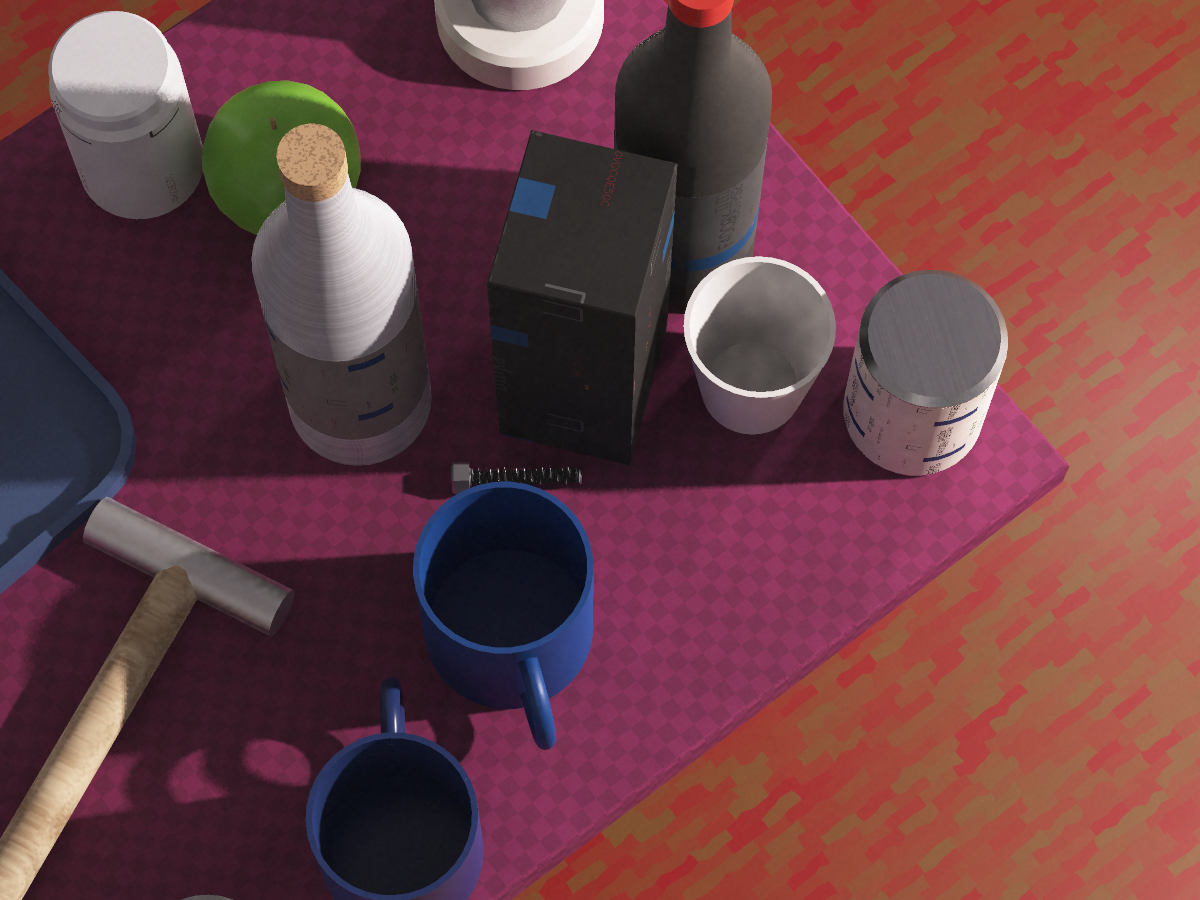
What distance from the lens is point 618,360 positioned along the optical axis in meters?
1.465

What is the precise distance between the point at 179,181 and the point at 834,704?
1.011 metres

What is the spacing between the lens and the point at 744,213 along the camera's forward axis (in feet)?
5.049

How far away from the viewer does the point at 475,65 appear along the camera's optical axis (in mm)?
1659

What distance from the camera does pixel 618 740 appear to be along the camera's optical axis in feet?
5.095

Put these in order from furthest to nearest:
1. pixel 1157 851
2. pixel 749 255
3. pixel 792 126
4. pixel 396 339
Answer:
pixel 792 126 → pixel 1157 851 → pixel 749 255 → pixel 396 339

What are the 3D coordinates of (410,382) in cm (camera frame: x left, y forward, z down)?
(9.5, 153.5, -3.4)

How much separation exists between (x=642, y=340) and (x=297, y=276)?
0.589ft

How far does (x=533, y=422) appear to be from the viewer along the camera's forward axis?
1.578m

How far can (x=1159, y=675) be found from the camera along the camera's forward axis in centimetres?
248.6

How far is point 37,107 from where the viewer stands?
265.6 cm

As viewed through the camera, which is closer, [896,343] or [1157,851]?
[896,343]

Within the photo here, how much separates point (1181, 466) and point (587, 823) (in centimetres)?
113.6

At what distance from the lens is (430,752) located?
1480mm

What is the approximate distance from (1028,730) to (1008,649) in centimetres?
6.9

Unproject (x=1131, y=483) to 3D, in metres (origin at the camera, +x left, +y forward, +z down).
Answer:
(-0.444, 2.542, 0.028)

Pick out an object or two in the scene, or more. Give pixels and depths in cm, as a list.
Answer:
- jar (126,114): 153.7 cm
- cup (757,341): 162.1 cm

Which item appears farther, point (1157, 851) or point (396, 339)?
point (1157, 851)
